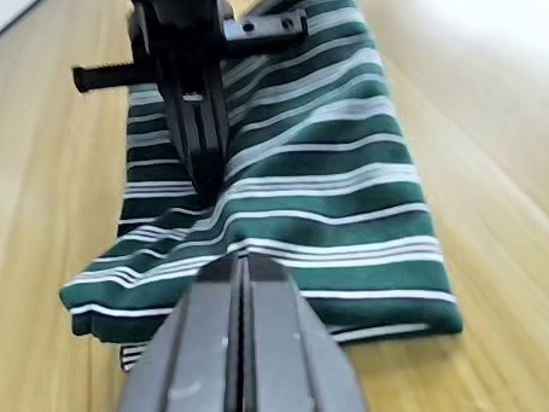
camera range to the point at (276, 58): 8.8in
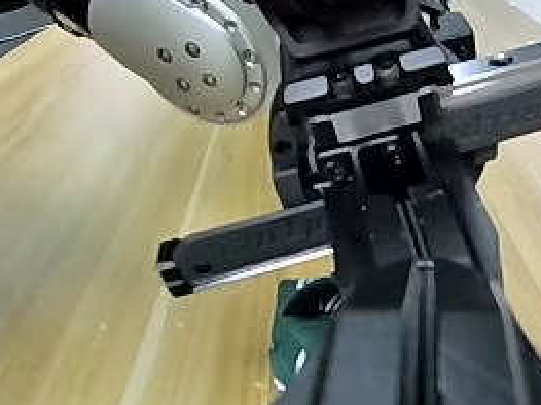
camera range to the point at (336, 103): 6.5in
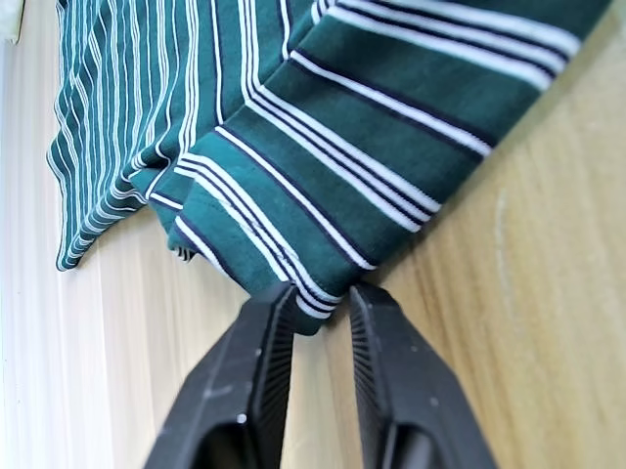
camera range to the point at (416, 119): 3.0in
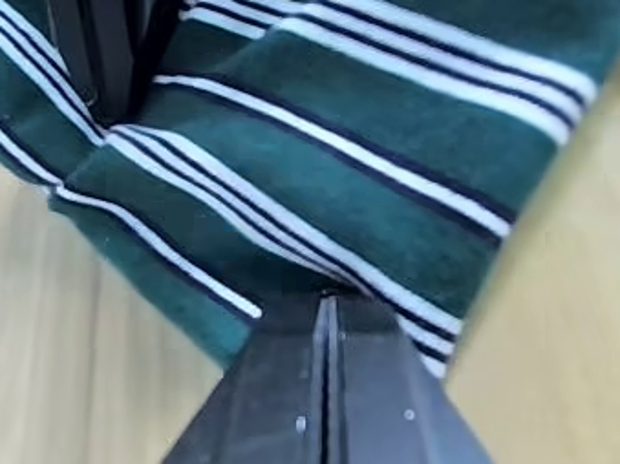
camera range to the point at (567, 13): 3.7in
